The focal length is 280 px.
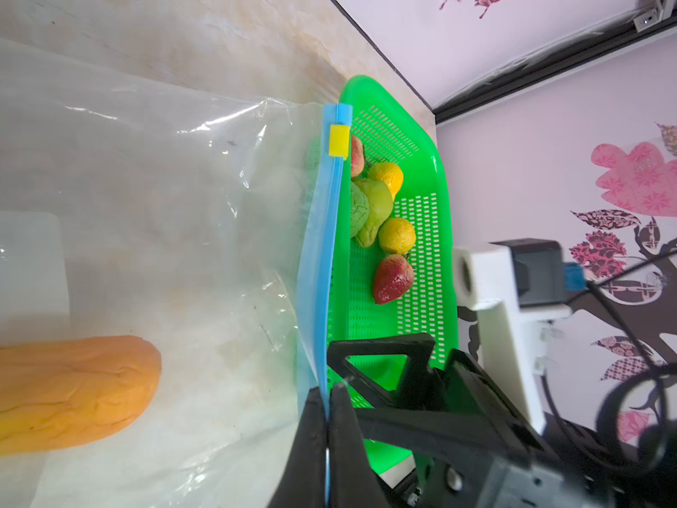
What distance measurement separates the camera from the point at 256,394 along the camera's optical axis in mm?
278

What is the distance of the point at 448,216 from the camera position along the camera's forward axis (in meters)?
0.461

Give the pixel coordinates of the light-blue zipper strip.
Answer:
(316,263)

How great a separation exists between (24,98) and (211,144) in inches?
4.89

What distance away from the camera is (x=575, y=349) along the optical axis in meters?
0.591

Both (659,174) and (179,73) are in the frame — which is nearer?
(179,73)

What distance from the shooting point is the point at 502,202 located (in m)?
0.688

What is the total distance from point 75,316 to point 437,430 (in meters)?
0.225

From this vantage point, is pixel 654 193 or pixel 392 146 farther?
pixel 654 193

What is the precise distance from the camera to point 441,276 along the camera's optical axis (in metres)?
0.445

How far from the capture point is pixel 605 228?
1.880 feet

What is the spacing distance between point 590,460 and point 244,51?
1.353 ft

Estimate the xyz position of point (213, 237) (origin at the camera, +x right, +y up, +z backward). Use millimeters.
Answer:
(-116, 15, -256)

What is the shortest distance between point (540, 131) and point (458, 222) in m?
0.251

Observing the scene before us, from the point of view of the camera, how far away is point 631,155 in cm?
55.8

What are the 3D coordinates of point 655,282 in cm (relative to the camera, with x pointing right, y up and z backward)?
(55.8, -4.7, -53.0)

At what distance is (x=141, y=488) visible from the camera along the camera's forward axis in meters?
0.201

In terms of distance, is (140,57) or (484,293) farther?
(140,57)
